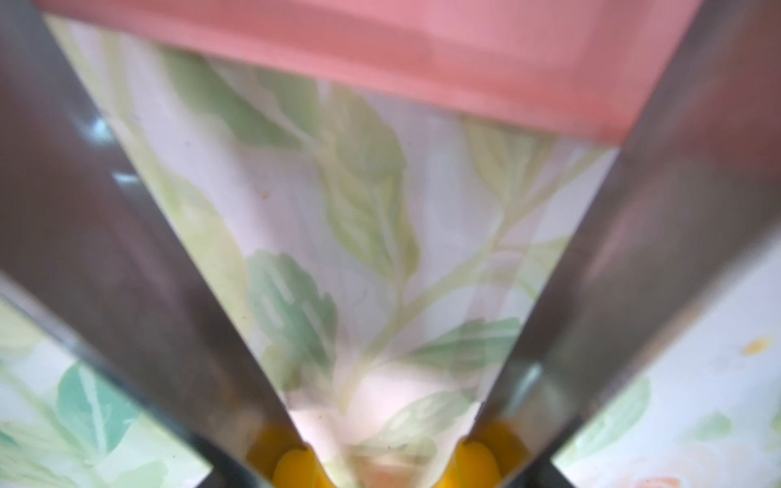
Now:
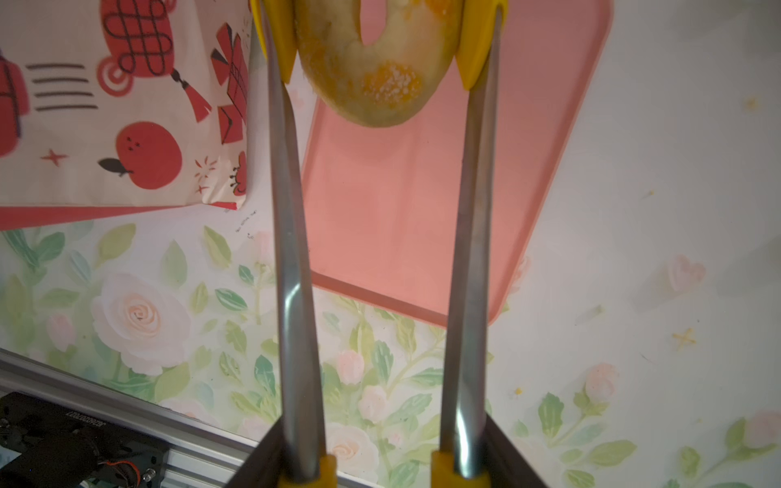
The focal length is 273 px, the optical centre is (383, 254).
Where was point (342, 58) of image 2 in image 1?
moved
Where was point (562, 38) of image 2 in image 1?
out of view
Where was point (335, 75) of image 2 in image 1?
moved
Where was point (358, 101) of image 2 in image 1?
moved
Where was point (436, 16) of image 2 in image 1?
out of view
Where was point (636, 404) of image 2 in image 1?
out of view
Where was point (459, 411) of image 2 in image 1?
moved
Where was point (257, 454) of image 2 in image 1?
on the gripper
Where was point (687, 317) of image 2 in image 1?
out of view
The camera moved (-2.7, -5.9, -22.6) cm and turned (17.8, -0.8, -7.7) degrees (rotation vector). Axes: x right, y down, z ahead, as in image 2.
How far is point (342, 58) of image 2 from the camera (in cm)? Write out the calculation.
Match in image 1: it moved, so can't triangulate
Depth ≈ 8.8 cm
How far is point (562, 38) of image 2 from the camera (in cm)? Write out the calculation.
Match in image 1: out of view, so can't triangulate
Depth ≈ 22.7 cm
